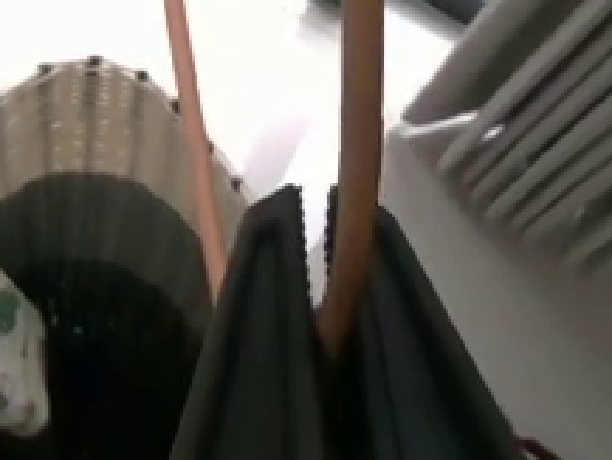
**Along the viewing direction, how far away is the spot at (193, 283)? I need it in mm.**
about 840 millimeters

**How far does the camera sit from the spot at (590, 26)? I need it in mm.**
about 823 millimeters

**The spot at (114, 193) is how far from the camera? I need it in mm.**
about 793 millimeters

**For the spot at (283, 49) and the spot at (80, 165), how much farther from the camera is the first? I need it in mm.**
about 431 millimeters

**distance from the spot at (590, 26) to the spot at (193, 283)? I need it in mm.**
about 420 millimeters

**Between the spot at (590, 7) and the spot at (4, 69), which is nearer the lens?**
the spot at (590, 7)

